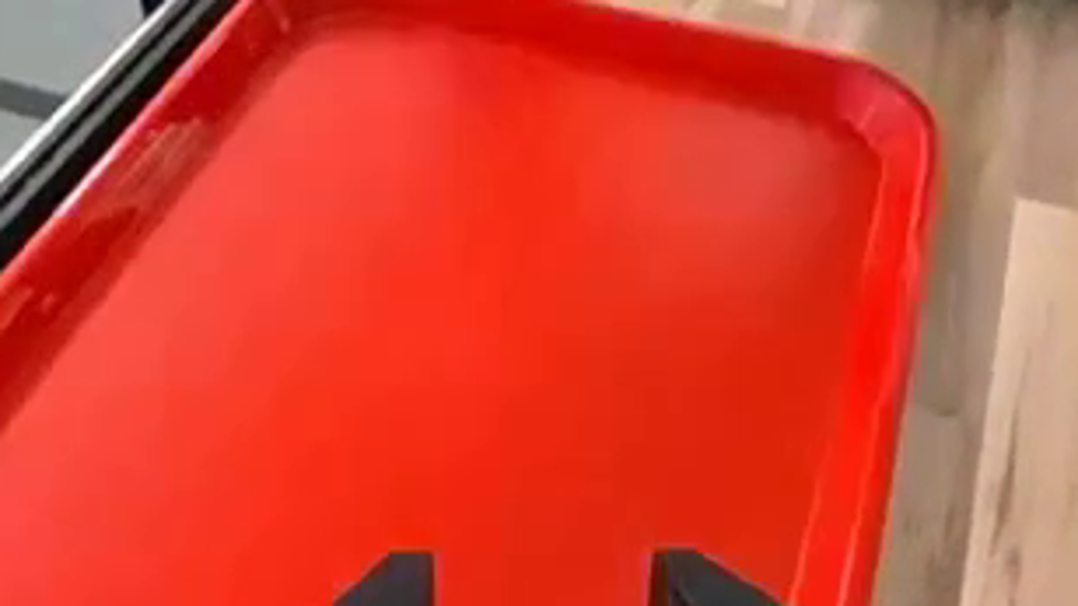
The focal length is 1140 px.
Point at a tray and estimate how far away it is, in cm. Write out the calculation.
Location: (411, 366)
Edges: (25, 249), (869, 599)
Span in the image = sqrt((869 - 25)^2 + (599 - 249)^2) = 914 px
Physical span: about 35.9 cm
Distance = focal length * physical span / span in the image = 1140 * 35.9 / 914 = 44.8 cm
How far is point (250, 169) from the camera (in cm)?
53.8
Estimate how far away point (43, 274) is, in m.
0.478
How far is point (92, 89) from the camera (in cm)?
55.3
